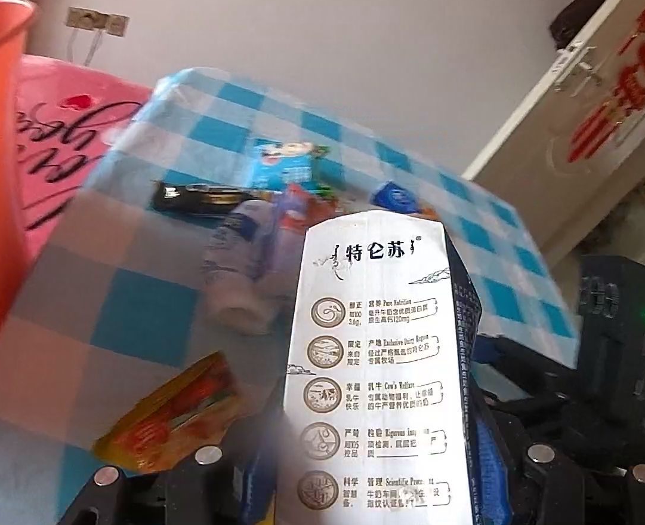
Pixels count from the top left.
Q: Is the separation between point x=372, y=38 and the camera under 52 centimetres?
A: No
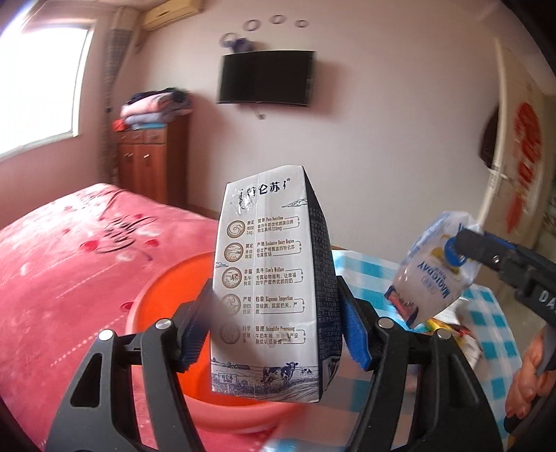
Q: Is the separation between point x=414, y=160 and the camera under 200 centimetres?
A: Yes
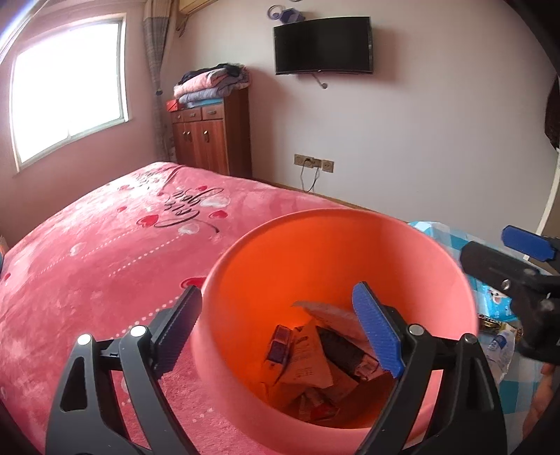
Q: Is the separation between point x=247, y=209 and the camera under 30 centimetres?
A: No
